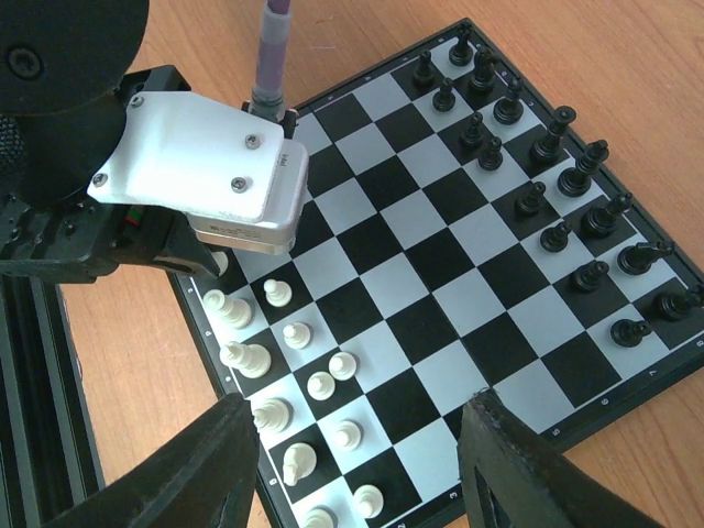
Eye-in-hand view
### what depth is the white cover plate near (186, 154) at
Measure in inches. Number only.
6.1

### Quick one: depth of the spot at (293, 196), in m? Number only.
0.158

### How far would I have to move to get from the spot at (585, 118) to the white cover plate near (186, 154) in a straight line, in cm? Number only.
28.1

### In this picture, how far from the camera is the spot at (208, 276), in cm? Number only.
25.5

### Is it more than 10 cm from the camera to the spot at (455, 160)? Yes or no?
yes

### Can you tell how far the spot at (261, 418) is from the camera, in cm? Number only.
23.7

